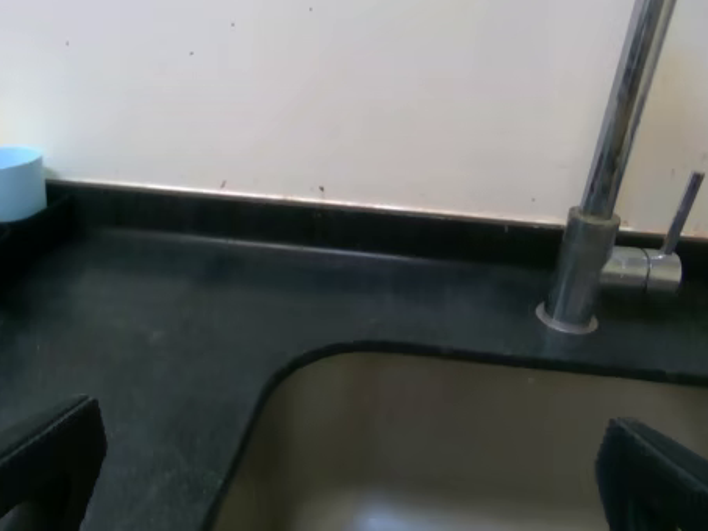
left shift needed to align gripper with the faucet at (597, 264)?
Nope.
I'd like the distance from the camera to the faucet at (597, 264). Measure in cm.
38.5
